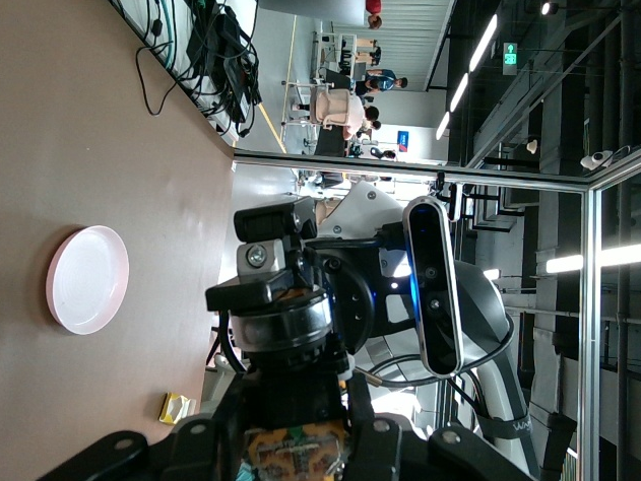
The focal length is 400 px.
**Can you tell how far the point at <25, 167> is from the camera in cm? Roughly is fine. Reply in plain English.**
Looking through the camera, the point at <25, 167> is about 54 cm away.

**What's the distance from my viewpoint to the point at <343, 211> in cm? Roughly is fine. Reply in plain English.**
The estimated depth of the point at <343, 211> from the camera is 29 cm.

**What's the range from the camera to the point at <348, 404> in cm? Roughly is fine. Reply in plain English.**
The point at <348, 404> has a depth from the camera of 14 cm.

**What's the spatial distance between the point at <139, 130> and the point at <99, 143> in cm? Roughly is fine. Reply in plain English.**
The estimated distance from the point at <99, 143> to the point at <139, 130> is 13 cm.

